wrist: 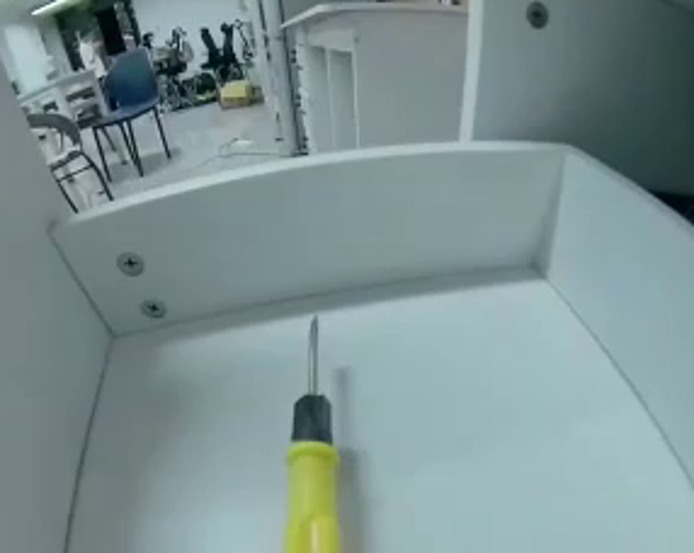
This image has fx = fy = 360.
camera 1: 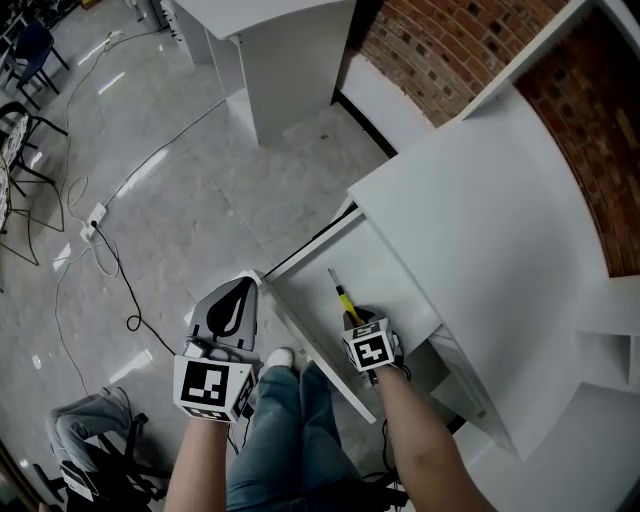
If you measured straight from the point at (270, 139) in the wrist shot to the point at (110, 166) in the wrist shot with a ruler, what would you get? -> 1.36 m
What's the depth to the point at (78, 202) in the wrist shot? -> 2.15 m
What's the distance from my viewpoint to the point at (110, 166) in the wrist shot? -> 2.80 m
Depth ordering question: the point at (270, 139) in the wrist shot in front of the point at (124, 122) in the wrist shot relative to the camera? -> no
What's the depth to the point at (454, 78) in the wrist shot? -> 0.75 m
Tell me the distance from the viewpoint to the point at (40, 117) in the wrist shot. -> 1.58 m
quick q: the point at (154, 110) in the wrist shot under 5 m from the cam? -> yes
